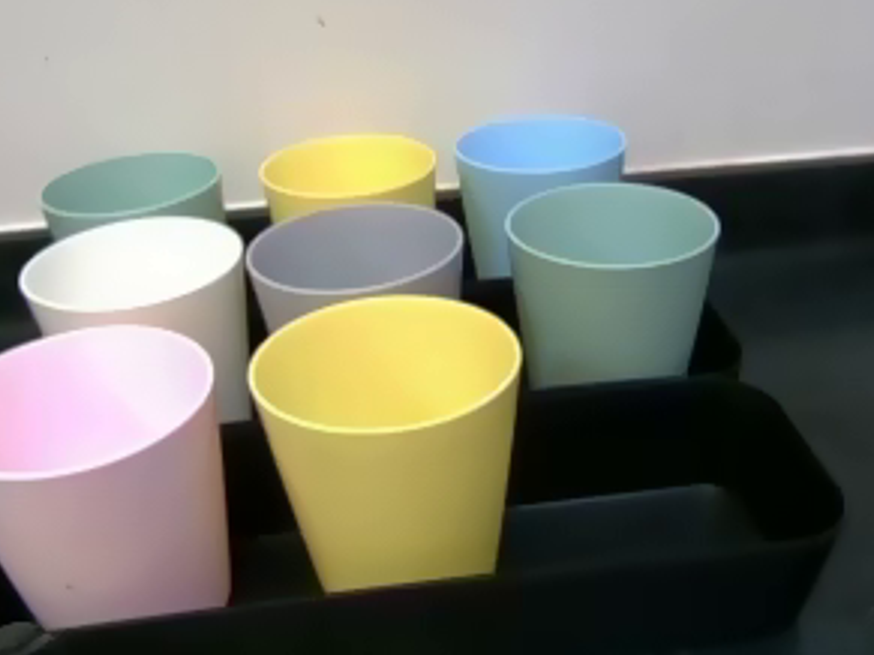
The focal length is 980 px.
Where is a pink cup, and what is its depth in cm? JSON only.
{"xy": [73, 428], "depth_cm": 29.4}
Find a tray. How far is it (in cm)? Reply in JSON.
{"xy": [674, 506], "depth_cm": 34.8}
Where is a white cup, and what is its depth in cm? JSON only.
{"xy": [148, 271], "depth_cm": 35.6}
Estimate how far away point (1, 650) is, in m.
0.089
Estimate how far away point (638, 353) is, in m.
0.342
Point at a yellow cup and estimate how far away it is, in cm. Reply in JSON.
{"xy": [388, 371], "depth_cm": 30.0}
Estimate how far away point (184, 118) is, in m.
0.451
